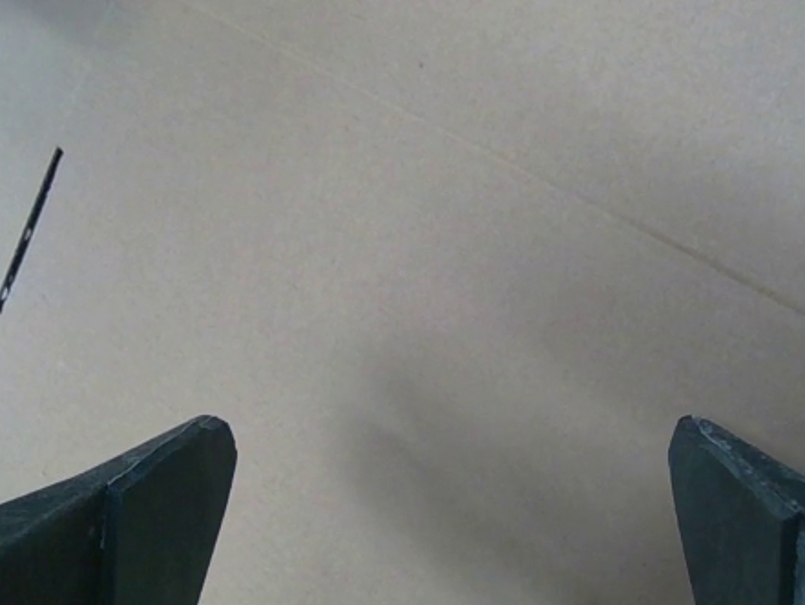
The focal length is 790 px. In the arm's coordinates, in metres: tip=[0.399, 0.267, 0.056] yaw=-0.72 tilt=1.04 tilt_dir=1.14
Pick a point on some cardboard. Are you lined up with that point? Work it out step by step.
Cardboard: pixel (526, 185)
Where the gripper would land, going straight down: (522, 431)
Error right in the picture ≈ 0.003 m
Error up in the picture ≈ 0.057 m
Picture right, in the arm's axes = (cos(yaw), sin(yaw)) = (cos(-0.72), sin(-0.72)) = (0.752, -0.659)
Picture up, in the arm's axes = (-sin(yaw), cos(yaw)) = (0.659, 0.752)
Move = error right * picture right + error up * picture up = 0.003 * (0.752, -0.659) + 0.057 * (0.659, 0.752) = (0.040, 0.041) m
Goal = tip + move = (0.399, 0.267) + (0.040, 0.041) = (0.439, 0.308) m
Length of the move = sqrt(0.040^2 + 0.041^2) = 0.057 m
Lined up (within 0.02 m)? 0.057 >= 0.02, so no
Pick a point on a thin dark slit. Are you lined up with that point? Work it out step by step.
Thin dark slit: pixel (42, 196)
Where the gripper would land, going straight down: (522, 431)
Error right in the picture ≈ -0.167 m
Error up in the picture ≈ 0.077 m
Picture right, in the arm's axes = (cos(yaw), sin(yaw)) = (cos(-0.72), sin(-0.72)) = (0.752, -0.659)
Picture up, in the arm's axes = (-sin(yaw), cos(yaw)) = (0.659, 0.752)
Move = error right * picture right + error up * picture up = -0.167 * (0.752, -0.659) + 0.077 * (0.659, 0.752) = (-0.075, 0.168) m
Goal = tip + move = (0.399, 0.267) + (-0.075, 0.168) = (0.324, 0.435) m
Length of the move = sqrt((-0.075)^2 + 0.168^2) = 0.184 m
Lined up (within 0.02 m)? 0.184 >= 0.02, so no
